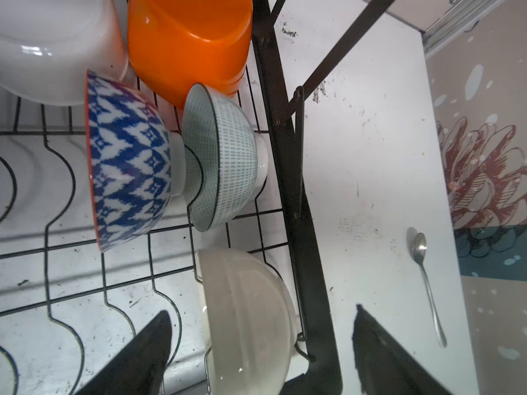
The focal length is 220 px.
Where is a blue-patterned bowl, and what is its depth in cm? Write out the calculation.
Position in the image: (125, 130)
Edges: (88, 161), (171, 155)
Size in the image = √((171 - 88)² + (161 - 155)²) = 83 px
Actual size ≈ 4.6 cm
Distance = focal length × actual size / size in the image = 220 × 4.6 / 83 = 12.2 cm
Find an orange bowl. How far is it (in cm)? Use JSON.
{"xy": [187, 37], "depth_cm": 17.2}
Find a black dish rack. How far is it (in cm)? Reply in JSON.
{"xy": [321, 380], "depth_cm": 21.5}
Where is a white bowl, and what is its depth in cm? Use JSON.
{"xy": [36, 43], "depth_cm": 14.9}
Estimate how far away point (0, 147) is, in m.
0.187
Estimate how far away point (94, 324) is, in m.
0.189
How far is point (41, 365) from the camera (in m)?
0.173
